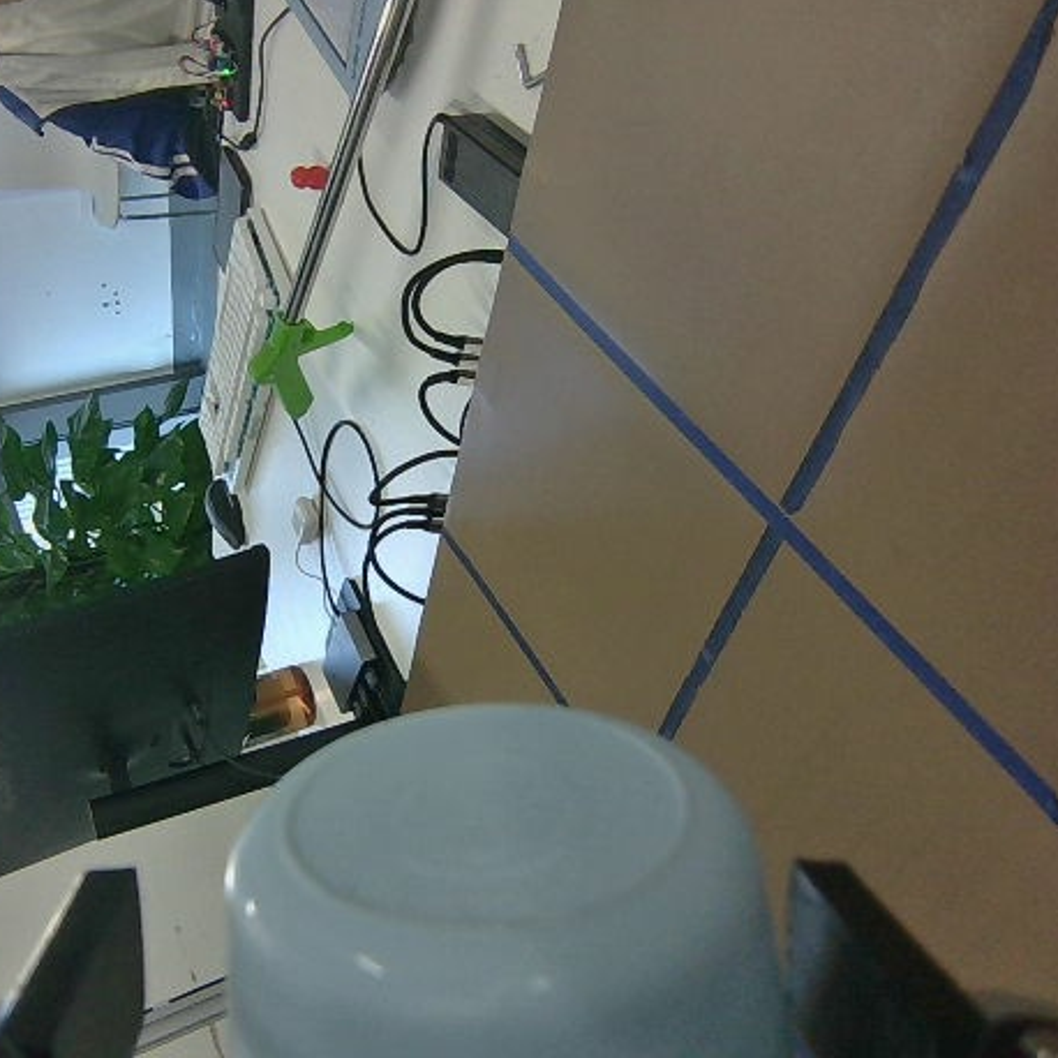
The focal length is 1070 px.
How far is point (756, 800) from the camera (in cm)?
53.8
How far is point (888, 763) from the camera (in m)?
0.46
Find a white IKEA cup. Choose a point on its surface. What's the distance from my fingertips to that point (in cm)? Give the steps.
Where the fingertips would meet: at (455, 890), depth: about 16.0 cm
White IKEA cup: at (488, 878), depth: about 10.6 cm
Ahead = object depth - fingertip depth = 10.6 - 16.0 = -5.4 cm
Right of the fingertips: about -0.1 cm
Down from the fingertips: about -2.1 cm
Total distance = sqrt(ahead^2 + right^2 + down^2) = sqrt((-5.4)^2 + (-0.1)^2 + (-2.1)^2) = 5.8 cm
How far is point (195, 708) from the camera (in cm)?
110.3
